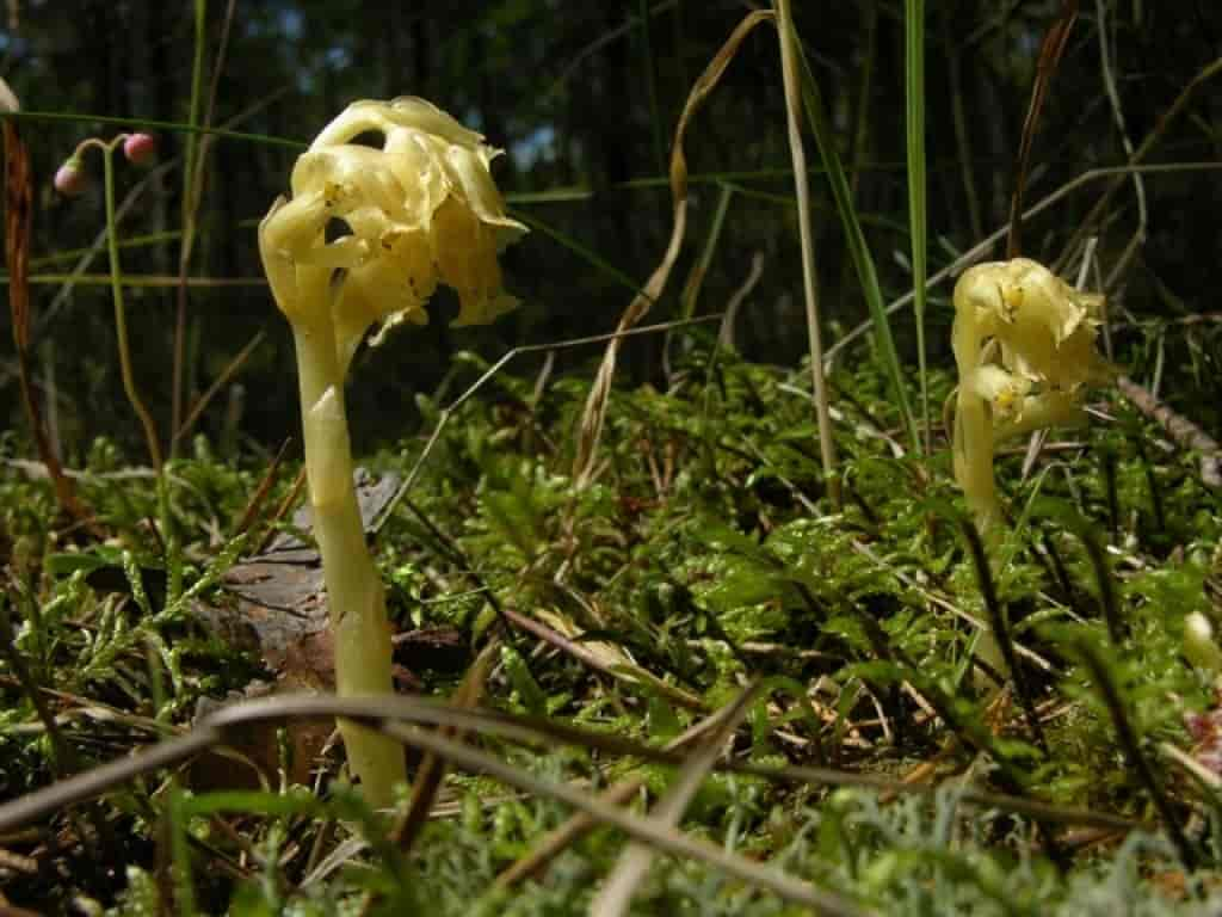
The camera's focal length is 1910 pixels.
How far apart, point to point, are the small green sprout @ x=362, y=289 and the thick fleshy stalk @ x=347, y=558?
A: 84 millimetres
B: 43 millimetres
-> B
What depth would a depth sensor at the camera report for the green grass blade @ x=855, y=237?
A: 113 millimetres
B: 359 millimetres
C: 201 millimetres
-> B
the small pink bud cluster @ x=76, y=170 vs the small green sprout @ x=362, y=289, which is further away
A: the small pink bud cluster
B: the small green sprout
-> A
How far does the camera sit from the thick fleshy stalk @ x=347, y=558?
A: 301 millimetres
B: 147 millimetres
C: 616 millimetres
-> A
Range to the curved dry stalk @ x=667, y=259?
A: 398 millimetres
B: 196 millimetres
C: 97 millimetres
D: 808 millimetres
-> A
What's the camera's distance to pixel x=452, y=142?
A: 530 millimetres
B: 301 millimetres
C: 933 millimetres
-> B
